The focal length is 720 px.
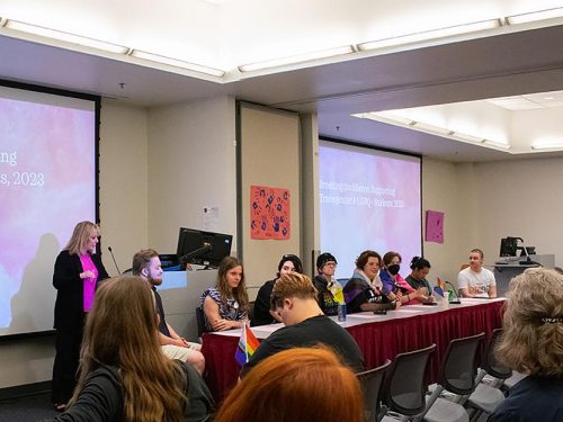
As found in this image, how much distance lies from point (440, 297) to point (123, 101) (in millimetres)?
3782

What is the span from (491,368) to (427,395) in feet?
1.51

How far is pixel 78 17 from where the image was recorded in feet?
18.6

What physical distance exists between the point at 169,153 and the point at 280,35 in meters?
1.87

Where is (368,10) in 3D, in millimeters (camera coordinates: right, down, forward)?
(720, -1674, 6137)

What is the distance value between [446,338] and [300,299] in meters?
3.10

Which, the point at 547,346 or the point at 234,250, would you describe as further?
the point at 234,250

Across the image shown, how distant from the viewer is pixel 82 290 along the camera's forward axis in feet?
20.0

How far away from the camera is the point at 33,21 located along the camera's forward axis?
5326 millimetres

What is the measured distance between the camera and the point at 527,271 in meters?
2.54

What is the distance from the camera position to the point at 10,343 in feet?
20.8

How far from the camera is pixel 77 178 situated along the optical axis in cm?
682

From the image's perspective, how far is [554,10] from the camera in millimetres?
5361

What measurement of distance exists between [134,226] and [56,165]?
1.28 metres

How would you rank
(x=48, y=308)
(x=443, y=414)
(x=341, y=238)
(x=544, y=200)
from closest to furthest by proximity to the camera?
(x=443, y=414) < (x=48, y=308) < (x=341, y=238) < (x=544, y=200)

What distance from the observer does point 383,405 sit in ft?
12.3

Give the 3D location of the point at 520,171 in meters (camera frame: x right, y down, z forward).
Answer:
(4.24, -0.69, 13.23)

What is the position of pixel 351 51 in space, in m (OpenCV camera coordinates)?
(0.58, -1.33, 6.07)

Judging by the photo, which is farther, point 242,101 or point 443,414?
point 242,101

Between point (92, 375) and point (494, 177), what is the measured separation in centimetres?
1238

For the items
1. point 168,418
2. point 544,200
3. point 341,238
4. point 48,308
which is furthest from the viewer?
point 544,200

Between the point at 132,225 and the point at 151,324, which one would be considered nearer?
the point at 151,324

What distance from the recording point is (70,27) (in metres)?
5.61
